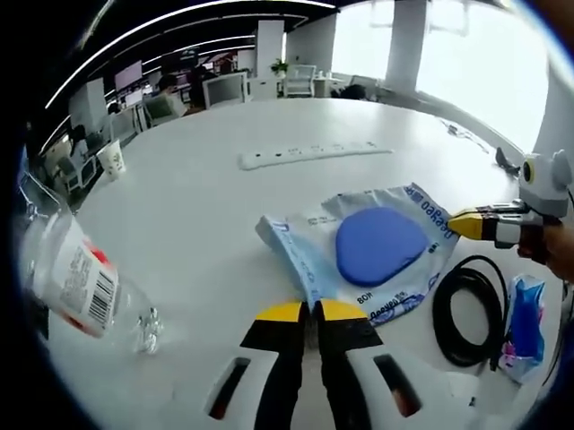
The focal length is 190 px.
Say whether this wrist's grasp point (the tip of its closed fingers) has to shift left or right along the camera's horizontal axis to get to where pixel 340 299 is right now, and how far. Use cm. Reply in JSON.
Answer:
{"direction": "right", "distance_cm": 2.8}

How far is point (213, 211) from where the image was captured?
0.204 meters

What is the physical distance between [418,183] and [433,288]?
0.635ft

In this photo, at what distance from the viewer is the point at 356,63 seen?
256.4 centimetres

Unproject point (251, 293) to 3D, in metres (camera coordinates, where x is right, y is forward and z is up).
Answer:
(-0.043, 0.141, -0.058)

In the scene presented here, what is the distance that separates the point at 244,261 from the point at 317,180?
14.8 cm

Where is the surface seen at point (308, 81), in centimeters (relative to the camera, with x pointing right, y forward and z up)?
(4.6, 241.1, 221.0)

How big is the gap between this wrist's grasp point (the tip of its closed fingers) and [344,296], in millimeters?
34

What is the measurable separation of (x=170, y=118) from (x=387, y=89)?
8.960ft

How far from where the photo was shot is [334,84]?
2459 millimetres

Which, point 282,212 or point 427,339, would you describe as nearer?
point 427,339

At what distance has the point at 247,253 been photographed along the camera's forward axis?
0.168 m

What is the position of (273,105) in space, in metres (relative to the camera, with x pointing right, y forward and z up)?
(-0.116, 0.605, 0.429)

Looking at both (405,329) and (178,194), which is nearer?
(405,329)

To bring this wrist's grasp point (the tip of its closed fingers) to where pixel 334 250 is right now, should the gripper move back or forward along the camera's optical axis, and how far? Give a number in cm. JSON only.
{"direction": "forward", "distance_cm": 3.5}

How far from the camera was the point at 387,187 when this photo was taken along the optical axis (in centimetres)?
25.5

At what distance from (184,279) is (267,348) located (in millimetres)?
124

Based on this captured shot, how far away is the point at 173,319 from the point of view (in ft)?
0.374

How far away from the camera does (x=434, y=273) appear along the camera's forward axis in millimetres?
148

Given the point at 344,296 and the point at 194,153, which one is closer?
the point at 344,296

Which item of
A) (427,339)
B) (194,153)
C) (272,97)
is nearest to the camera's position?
(427,339)

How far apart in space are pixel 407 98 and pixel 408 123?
6.020 feet

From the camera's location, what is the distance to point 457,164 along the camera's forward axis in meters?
0.375

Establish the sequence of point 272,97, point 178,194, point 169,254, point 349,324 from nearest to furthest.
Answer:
point 349,324 < point 169,254 < point 178,194 < point 272,97

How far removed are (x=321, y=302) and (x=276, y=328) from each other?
0.036 m

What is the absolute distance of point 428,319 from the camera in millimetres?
123

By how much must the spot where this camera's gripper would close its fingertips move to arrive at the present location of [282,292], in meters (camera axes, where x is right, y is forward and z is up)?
(-0.015, 0.019, -0.007)
